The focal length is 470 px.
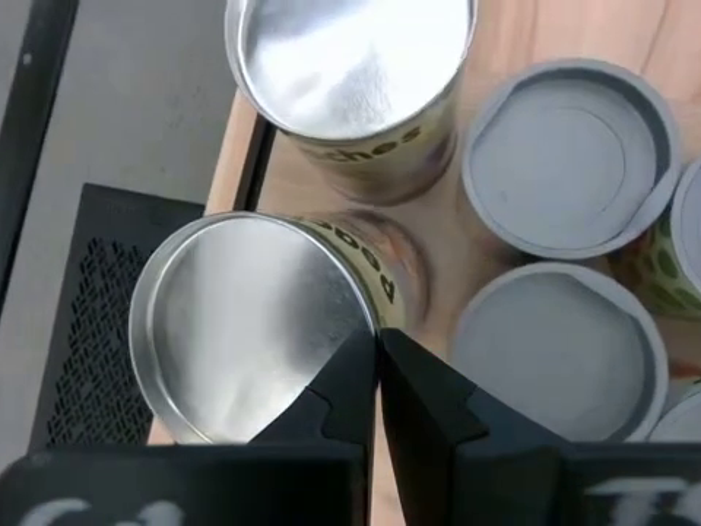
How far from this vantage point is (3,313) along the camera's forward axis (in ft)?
4.136

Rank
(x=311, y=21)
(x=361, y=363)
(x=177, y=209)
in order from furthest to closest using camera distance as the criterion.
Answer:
(x=177, y=209), (x=311, y=21), (x=361, y=363)

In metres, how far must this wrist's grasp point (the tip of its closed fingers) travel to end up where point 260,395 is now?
0.031

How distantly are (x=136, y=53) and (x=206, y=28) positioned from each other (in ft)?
0.659

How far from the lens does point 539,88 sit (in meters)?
0.144

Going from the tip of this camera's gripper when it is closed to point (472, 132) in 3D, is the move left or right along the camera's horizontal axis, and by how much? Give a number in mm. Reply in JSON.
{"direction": "right", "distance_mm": 30}

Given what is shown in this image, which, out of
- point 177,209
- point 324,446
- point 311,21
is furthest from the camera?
point 177,209

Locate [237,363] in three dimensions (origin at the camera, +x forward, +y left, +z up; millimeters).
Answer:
(115, 28, -25)

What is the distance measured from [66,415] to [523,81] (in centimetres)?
67.1

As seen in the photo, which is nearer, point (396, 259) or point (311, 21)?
point (311, 21)

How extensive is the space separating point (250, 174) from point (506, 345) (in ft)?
0.524

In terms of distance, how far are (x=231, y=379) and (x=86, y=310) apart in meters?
0.578

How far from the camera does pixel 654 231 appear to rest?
5.62 inches

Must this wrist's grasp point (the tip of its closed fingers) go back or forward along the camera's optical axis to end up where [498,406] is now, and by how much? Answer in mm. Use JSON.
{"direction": "back", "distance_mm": 40}

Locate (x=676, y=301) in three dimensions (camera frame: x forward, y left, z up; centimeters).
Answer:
(15.4, -10.4, -1.2)

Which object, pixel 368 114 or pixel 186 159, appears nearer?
pixel 368 114

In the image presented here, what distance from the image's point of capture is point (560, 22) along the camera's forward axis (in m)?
0.238

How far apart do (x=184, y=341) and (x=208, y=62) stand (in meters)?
1.210

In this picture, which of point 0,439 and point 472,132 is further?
point 0,439

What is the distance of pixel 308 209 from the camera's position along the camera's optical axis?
20.9cm

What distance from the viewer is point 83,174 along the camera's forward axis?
1.222 m

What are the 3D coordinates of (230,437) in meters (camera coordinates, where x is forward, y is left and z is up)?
(0.117, 0.030, -0.044)

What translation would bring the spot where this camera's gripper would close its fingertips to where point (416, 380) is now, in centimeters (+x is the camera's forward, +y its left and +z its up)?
(-3.1, -0.5, 0.1)

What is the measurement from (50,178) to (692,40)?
1.415 metres

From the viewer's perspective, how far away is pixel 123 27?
1.214 m

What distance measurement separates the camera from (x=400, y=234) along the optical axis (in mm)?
191

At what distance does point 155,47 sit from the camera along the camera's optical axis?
1.193 metres
